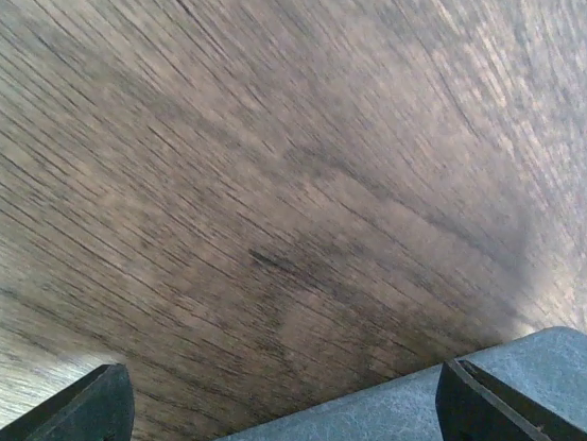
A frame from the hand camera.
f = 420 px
Prompt: Depth reading at point (82, 107)? Reply in plain English.
Response: The depth of point (82, 107) is 0.089 m.

Prompt: Can you tell how far point (349, 233) is from the camera? Reply in plain English.
Response: The depth of point (349, 233) is 0.127 m.

Prompt: How far is point (82, 107) located from point (349, 233)? Reply in plain English.
Response: The distance from point (82, 107) to point (349, 233) is 0.079 m.

Prompt: Tell me the distance from the viewpoint to point (54, 256). Reply in plain English.
Response: The picture puts point (54, 256) at a depth of 0.093 m.

Prompt: I need to know if point (101, 287) is closer than 0.19 m to the camera.
Response: yes

Prompt: what is distance of point (370, 216) to the camera
Reply in plain English.
Response: In this image, the depth of point (370, 216) is roughly 0.129 m.

Prompt: What distance is point (419, 352) from the camera at? Reply in plain English.
Response: Point (419, 352) sits 0.154 m from the camera.

